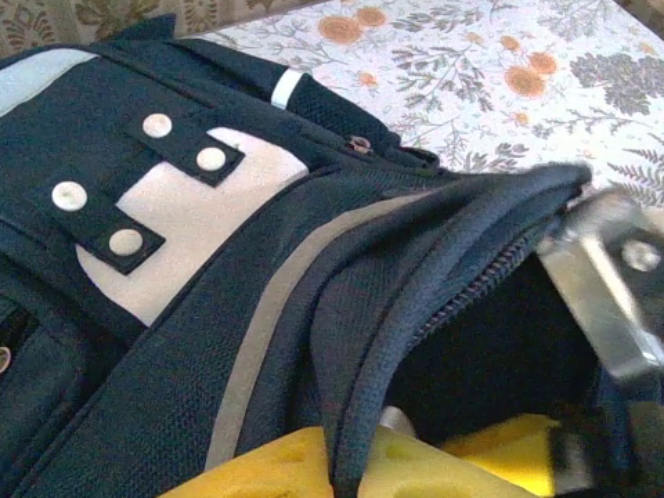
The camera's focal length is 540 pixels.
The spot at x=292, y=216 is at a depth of 0.21 meters.
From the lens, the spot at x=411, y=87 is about 0.48 meters away.
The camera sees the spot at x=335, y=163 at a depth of 0.27 meters.
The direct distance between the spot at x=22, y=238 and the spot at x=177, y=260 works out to 0.06 meters.
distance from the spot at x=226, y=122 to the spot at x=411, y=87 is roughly 0.25 meters
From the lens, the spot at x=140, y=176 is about 0.25 meters away.
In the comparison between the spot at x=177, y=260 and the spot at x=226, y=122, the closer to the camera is the spot at x=177, y=260.
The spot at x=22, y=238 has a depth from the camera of 0.22 meters.
